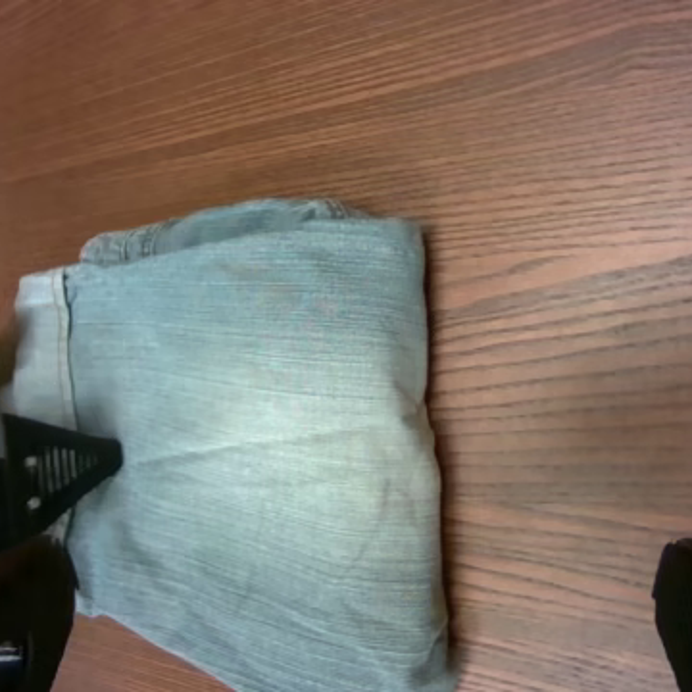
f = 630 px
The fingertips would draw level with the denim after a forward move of 24 centimeters.
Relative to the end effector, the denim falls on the left.
